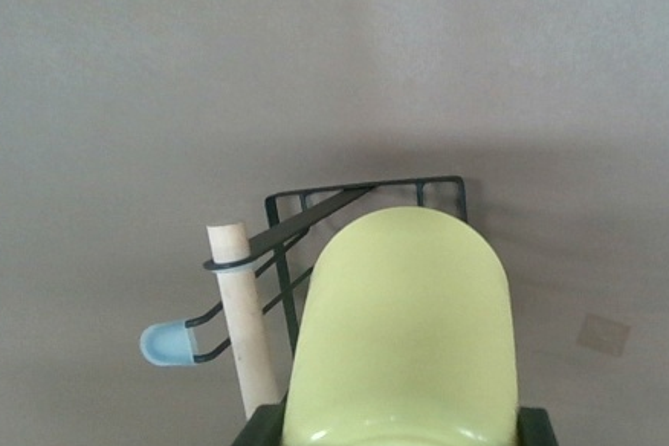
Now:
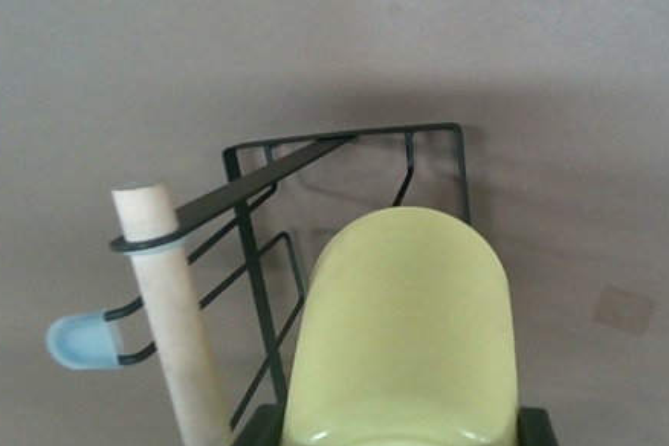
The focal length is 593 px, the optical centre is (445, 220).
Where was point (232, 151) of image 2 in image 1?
[273, 199]
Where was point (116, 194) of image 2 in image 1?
[210, 229]
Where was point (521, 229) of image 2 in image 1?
[514, 265]
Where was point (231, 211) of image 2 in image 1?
[272, 250]
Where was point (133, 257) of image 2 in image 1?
[218, 274]
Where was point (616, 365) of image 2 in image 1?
[598, 384]
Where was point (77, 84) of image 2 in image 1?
[146, 143]
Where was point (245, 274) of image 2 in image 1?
[279, 303]
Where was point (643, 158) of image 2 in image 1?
[615, 205]
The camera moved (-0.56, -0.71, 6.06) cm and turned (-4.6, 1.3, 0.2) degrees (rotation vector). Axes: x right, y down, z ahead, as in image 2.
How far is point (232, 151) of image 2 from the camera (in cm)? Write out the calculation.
Same point in image 1: (273, 199)
Lens distortion: small
With the camera's turn undone = (273, 199) rotated by (4.6, -1.3, -0.2) degrees = (257, 151)
Parallax in x = 257 - 232 = 25 px
Pixels from centre = 257 - 445 = -188 px
Depth = (focal length * move right - pixels from centre * move ahead) / parallax = (593 * (-0.56) - (-188) * 6.06) / 25 = (-332.08 - (-1139.28)) / 25 = 807.2 / 25 = 32.3 cm
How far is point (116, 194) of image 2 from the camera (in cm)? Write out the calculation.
Same point in image 1: (210, 229)
Lens distortion: small
With the camera's turn undone = (210, 229) rotated by (4.6, -1.3, -0.2) degrees = (194, 182)
Parallax in x = 194 - 116 = 78 px
Pixels from centre = 194 - 445 = -251 px
Depth = (focal length * move right - pixels from centre * move ahead) / parallax = (593 * (-0.56) - (-251) * 6.06) / 78 = (-332.08 - (-1521.06)) / 78 = 1188.98 / 78 = 15.2 cm
